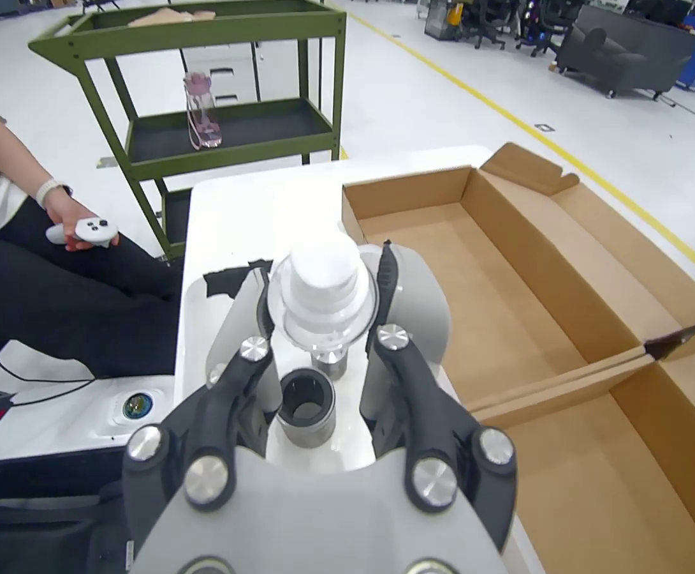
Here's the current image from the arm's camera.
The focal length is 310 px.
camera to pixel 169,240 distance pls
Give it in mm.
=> 951 millimeters.
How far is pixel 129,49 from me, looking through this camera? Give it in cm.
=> 57.6 centimeters.
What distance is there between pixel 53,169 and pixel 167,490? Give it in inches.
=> 85.4 inches.
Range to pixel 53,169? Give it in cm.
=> 145.0 centimeters.
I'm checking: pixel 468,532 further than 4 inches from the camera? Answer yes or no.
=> No.
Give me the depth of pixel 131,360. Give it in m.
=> 0.554 meters.
